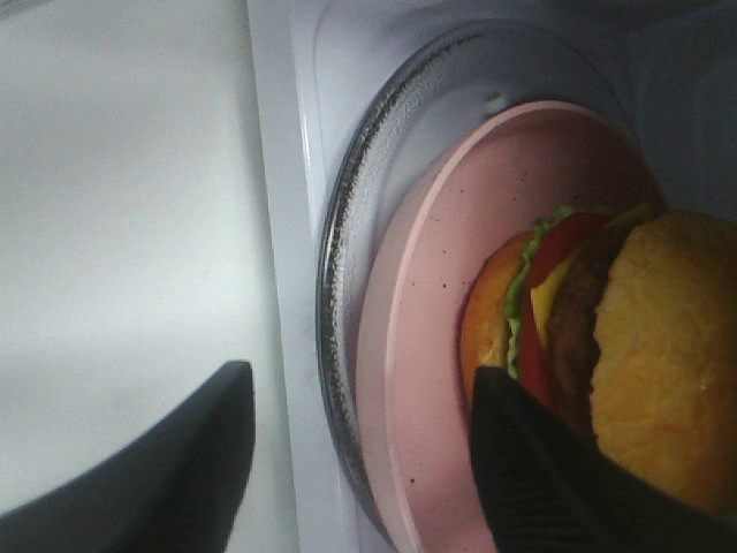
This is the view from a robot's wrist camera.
left or right for the pink plate at [449, 265]
right
Is the burger at [655, 346] on the left or right of the gripper as seen in the photo?
right
Please estimate how far the burger at [655, 346] lies ahead of the gripper tips along its pointing axis. Use inches. Just the number.
1.4
How far should the end effector advance along its axis to be level with the pink plate at [449, 265]? Use inches. Just the number.
3.7
